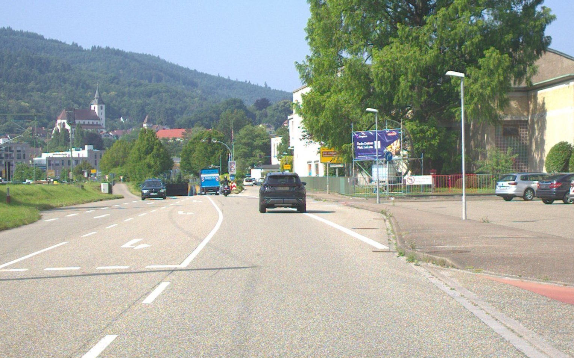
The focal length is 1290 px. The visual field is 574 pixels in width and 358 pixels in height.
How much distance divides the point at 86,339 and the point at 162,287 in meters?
5.47

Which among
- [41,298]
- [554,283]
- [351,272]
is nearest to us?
[41,298]

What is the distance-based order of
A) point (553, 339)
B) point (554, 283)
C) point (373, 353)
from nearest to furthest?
1. point (373, 353)
2. point (553, 339)
3. point (554, 283)

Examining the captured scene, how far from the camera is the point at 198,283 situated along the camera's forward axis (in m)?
18.2

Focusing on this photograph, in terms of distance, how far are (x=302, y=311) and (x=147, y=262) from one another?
28.1 feet

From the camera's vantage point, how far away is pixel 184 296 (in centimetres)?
1631

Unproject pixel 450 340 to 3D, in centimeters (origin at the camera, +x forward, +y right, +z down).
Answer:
(1191, 152, 149)

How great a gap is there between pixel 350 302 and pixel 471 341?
3.69 metres

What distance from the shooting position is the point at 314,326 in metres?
13.0

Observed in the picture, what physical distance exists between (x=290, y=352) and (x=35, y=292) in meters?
6.78

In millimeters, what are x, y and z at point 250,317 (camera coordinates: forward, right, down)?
(13868, -391, 1488)

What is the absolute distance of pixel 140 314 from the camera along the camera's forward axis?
14.3 m

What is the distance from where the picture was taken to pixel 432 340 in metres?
12.0

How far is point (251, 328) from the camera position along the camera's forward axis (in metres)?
12.8

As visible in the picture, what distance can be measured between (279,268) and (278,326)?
25.6 ft

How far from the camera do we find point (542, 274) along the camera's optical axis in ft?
61.3

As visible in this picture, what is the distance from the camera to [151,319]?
1373 centimetres

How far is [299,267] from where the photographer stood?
21318 mm

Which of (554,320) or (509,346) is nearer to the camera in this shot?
(509,346)

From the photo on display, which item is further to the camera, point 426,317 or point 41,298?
point 41,298

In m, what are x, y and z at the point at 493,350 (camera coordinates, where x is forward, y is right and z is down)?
(11.27, 1.81, 1.50)

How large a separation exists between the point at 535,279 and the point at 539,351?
280 inches

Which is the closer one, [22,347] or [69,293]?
[22,347]
